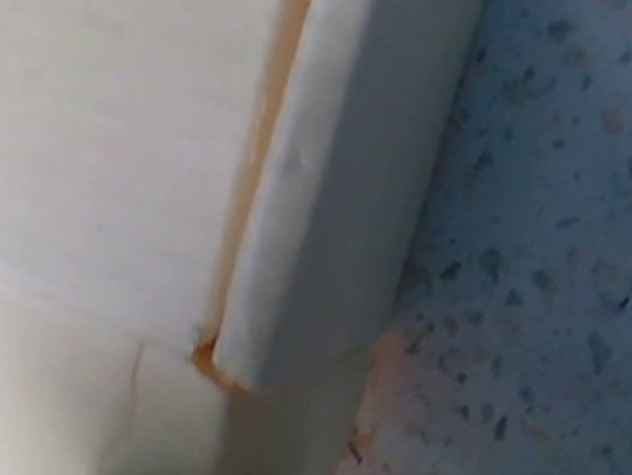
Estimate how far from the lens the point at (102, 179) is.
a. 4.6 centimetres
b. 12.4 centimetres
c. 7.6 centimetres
c

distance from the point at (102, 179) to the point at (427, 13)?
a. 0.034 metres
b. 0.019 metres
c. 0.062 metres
a

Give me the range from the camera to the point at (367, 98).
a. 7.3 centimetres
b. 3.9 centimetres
a

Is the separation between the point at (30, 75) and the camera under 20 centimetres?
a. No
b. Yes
b

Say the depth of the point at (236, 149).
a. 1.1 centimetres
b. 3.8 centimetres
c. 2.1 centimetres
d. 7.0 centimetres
d

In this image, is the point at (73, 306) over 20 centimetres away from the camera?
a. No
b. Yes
a

